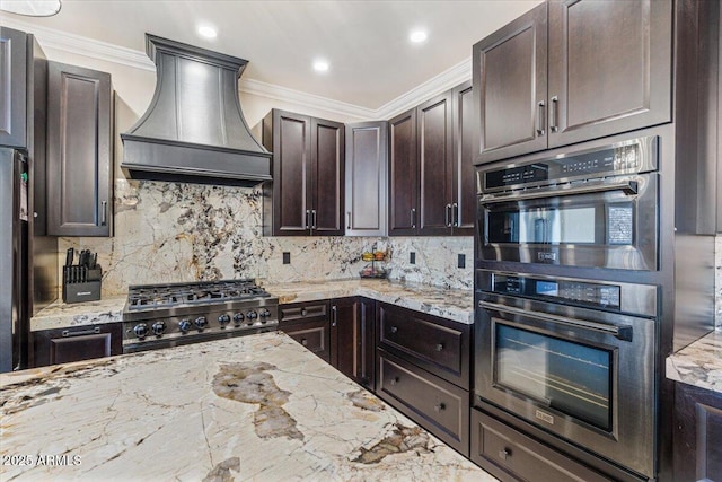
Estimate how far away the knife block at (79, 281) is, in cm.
231.2
